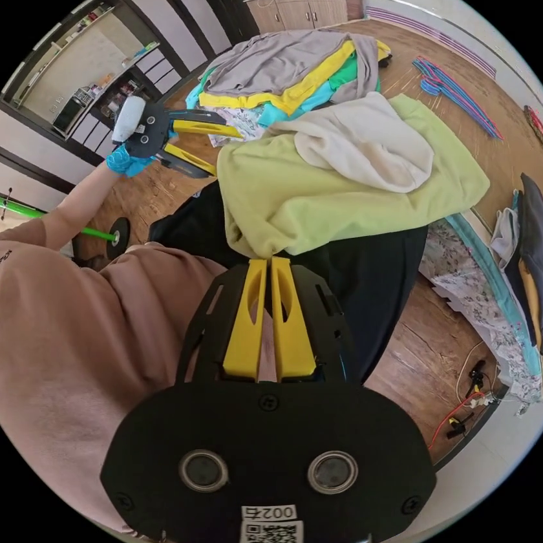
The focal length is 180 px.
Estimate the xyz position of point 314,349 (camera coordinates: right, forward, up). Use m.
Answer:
(0.017, 0.068, -0.031)

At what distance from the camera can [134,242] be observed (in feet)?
4.178

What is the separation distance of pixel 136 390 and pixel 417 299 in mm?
1056

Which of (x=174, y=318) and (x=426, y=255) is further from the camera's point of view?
(x=426, y=255)

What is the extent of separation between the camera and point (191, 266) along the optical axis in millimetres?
211

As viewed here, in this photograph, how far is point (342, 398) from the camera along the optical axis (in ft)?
0.153

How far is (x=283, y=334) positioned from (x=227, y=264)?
0.631 ft

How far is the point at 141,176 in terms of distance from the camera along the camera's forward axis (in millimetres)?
1393

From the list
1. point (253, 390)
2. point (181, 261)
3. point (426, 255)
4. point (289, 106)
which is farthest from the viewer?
point (426, 255)

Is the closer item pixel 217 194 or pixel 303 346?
pixel 303 346

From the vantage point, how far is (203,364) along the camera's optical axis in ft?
0.198

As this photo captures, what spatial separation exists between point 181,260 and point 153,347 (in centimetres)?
11.8

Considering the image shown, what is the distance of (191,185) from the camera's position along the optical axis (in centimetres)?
115.4

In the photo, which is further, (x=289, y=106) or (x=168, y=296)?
(x=289, y=106)

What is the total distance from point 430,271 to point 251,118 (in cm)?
83.1

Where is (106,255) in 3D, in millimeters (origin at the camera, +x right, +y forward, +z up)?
(-1736, 1420, 149)

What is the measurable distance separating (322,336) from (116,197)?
2.467 metres

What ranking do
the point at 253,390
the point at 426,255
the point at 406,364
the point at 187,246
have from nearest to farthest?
1. the point at 253,390
2. the point at 187,246
3. the point at 426,255
4. the point at 406,364

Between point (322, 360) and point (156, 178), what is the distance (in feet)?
6.014

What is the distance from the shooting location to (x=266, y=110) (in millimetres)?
368

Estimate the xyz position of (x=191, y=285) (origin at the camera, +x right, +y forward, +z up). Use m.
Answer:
(-0.092, 0.194, -0.016)

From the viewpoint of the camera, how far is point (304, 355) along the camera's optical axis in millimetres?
66

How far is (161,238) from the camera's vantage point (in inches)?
10.49
